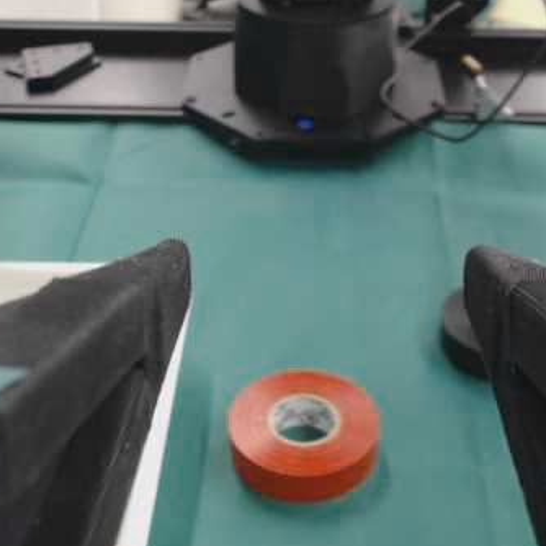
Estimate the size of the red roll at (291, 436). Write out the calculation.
Actual size ≈ 7.2 cm
Endpoints: (231, 436), (378, 436)
Size in the image = 378 - 231 = 147 px
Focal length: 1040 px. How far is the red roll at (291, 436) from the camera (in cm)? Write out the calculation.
Depth = focal length × actual size / size in the image = 1040 × 7.2 / 147 = 50.9 cm
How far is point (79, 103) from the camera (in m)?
0.862
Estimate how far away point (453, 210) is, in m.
0.731
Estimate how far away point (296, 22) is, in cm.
77.5
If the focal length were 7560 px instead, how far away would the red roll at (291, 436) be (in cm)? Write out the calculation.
Depth = focal length × actual size / size in the image = 7560 × 7.2 / 147 = 370.3 cm
